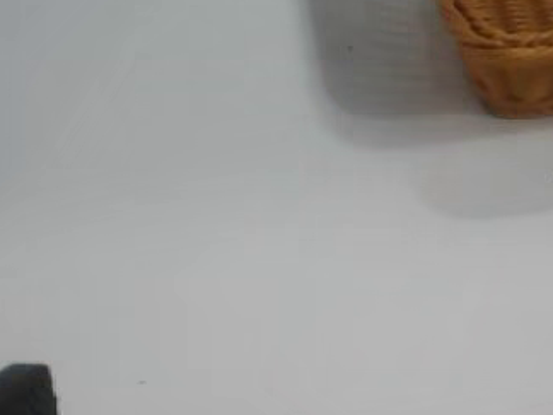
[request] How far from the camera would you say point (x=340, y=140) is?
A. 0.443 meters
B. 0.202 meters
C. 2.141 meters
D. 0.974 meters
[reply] A
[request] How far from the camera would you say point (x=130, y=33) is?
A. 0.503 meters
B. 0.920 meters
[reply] A
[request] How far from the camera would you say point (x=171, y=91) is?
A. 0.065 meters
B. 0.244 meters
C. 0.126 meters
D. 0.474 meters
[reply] D
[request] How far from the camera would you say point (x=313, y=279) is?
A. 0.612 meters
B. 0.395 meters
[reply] B
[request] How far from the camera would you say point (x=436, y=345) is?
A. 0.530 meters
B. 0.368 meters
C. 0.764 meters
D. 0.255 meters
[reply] B
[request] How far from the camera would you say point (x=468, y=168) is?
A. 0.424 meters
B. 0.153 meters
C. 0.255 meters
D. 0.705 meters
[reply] A
